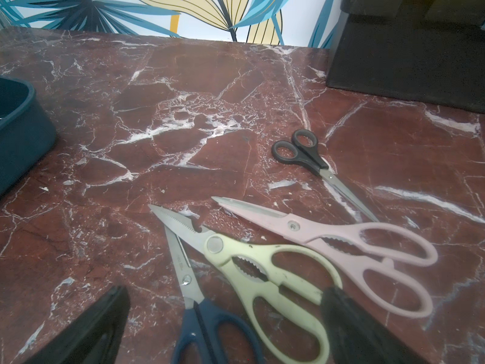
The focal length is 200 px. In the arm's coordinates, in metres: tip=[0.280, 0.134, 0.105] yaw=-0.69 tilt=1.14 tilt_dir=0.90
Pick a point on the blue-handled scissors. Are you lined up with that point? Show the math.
Blue-handled scissors: at (202, 319)
Spot straight below the gripper: (227, 321)
Error right in the picture: about -0.019 m
Error up in the picture: about 0.001 m
Picture right, in the arm's axes = (cos(yaw), sin(yaw)) = (cos(-0.69), sin(-0.69)) = (0.771, -0.637)
Picture up, in the arm's axes = (-sin(yaw), cos(yaw)) = (0.637, 0.771)
Move = error right * picture right + error up * picture up = -0.019 * (0.771, -0.637) + 0.001 * (0.637, 0.771) = (-0.014, 0.013) m
New position = tip + move = (0.280, 0.134) + (-0.014, 0.013) = (0.266, 0.147) m
Distance to move = sqrt((-0.014)^2 + 0.013^2) = 0.019 m
Lined up (within 0.02 m)? 0.019 < 0.02, so yes
